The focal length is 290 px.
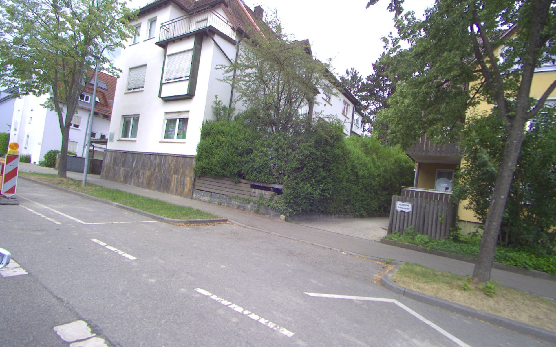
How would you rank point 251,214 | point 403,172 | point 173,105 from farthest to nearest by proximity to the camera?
point 403,172, point 173,105, point 251,214

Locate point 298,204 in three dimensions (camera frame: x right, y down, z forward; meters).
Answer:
(0.77, 0.90, 11.40)

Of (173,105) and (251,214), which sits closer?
(251,214)

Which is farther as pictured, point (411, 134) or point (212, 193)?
point (212, 193)

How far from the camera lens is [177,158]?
49.0ft

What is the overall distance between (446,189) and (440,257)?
22.9 ft

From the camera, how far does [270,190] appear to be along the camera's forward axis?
12.1 metres

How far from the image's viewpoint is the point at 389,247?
828cm

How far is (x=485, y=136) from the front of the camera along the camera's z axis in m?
7.32

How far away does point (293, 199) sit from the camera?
1116cm

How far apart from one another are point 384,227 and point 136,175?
14.3 meters

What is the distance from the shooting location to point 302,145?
1144cm

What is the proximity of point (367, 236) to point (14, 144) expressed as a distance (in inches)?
1575

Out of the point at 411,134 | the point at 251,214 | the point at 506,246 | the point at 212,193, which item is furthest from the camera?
the point at 212,193

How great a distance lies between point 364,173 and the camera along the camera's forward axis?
17.6 m

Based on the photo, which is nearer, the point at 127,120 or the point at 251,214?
the point at 251,214

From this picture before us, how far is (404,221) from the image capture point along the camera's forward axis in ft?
31.4

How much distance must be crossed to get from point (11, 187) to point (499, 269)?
12.8 m

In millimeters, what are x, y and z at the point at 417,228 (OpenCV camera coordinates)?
(4377, 1454, 9082)

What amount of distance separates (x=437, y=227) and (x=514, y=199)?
6.82ft

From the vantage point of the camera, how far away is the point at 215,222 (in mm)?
9290

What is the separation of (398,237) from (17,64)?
709 inches

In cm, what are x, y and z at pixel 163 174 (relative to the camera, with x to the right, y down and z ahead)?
(-627, -35, 1547)
